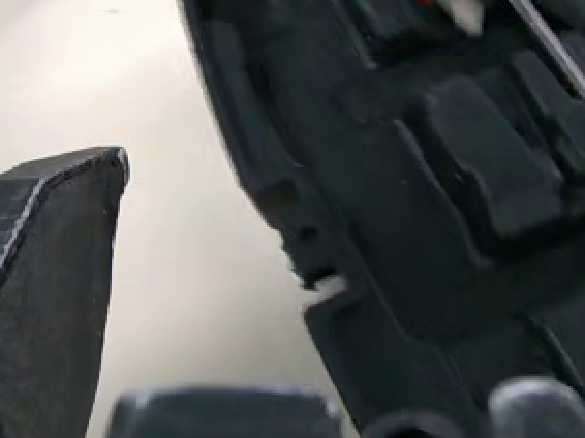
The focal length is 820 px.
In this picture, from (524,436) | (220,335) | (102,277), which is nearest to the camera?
(524,436)

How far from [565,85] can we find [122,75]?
13.9cm

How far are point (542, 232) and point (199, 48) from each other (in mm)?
107

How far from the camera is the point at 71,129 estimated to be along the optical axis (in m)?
0.259

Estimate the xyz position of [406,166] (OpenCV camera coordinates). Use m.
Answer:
(0.032, -0.015, 0.230)

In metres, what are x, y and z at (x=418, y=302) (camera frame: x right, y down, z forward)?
(0.032, 0.021, 0.206)

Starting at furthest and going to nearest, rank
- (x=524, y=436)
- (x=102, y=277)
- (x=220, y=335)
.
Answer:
(x=220, y=335) → (x=102, y=277) → (x=524, y=436)

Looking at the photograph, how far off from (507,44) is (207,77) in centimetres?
9.2

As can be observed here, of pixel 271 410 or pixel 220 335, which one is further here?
pixel 220 335

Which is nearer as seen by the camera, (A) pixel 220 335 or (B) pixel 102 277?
(B) pixel 102 277

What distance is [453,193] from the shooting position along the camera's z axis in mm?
219

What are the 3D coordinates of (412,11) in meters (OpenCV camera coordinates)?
(0.037, -0.064, 0.246)

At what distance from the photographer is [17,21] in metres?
0.286

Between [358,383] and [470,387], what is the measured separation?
0.026 m

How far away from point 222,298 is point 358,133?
6.2cm

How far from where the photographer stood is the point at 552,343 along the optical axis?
0.615ft

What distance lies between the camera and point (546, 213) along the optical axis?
205 mm

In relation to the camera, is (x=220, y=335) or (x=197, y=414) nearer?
(x=197, y=414)

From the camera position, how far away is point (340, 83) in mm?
247

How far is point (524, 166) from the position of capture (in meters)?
0.209

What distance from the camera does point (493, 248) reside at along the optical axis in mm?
209

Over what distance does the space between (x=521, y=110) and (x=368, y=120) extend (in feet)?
0.144

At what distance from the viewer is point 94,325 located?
0.090 metres
